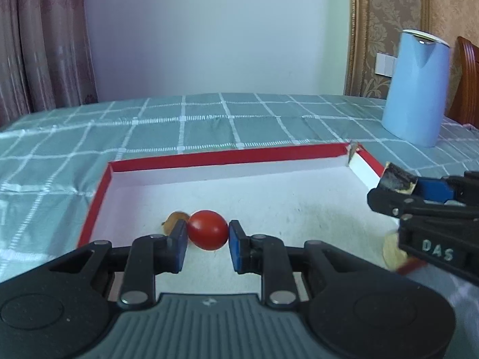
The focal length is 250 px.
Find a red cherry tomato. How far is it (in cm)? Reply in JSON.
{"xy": [207, 226], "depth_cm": 14.4}
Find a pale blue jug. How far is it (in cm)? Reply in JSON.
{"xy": [413, 114], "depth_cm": 38.2}
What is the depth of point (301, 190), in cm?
27.9
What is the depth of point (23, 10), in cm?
63.7
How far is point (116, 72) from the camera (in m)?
1.166
